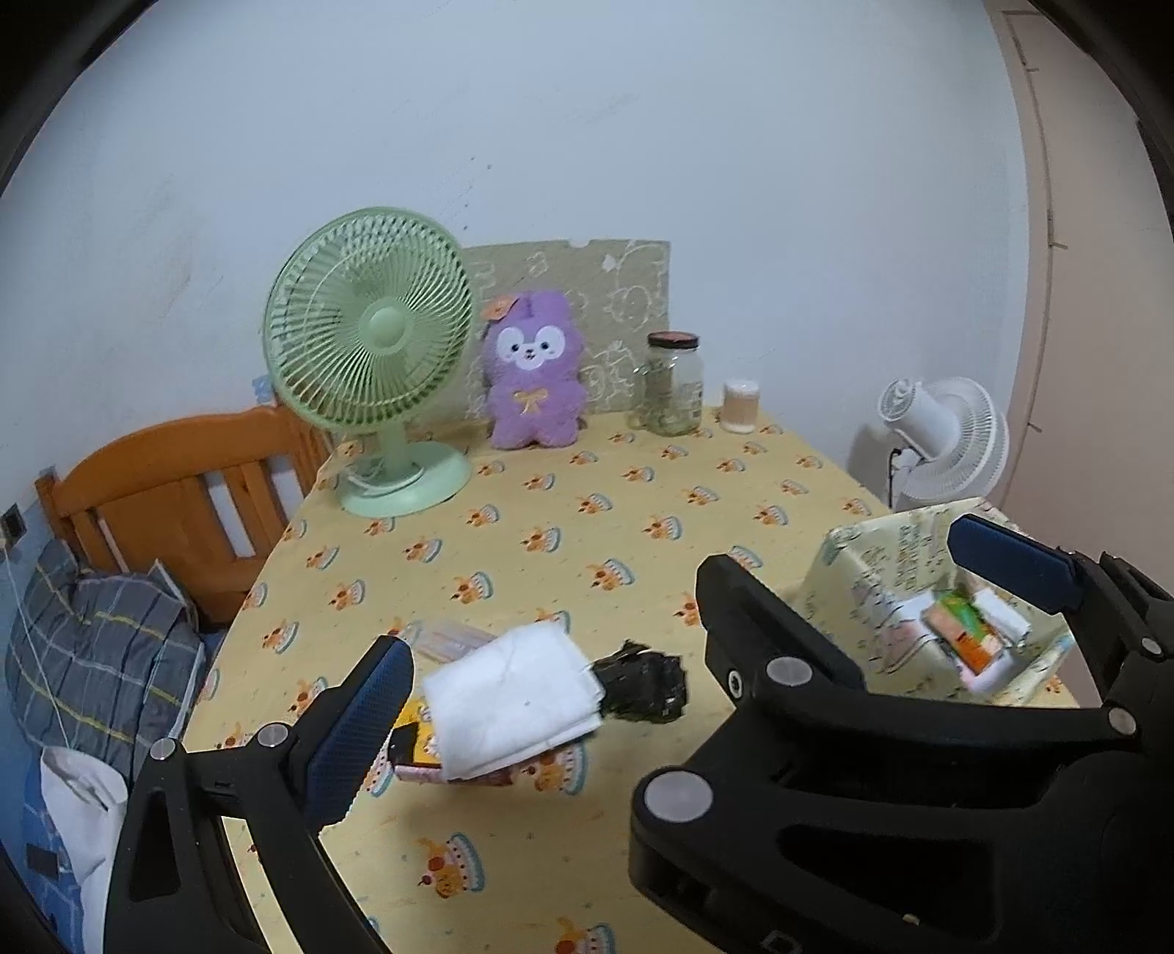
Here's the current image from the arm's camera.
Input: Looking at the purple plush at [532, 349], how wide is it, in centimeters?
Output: 12.5
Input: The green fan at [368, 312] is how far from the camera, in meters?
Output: 0.329
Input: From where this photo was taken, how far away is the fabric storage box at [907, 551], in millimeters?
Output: 275
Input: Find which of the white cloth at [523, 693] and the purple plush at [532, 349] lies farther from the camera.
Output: purple plush
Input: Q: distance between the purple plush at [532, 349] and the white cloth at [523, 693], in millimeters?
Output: 472
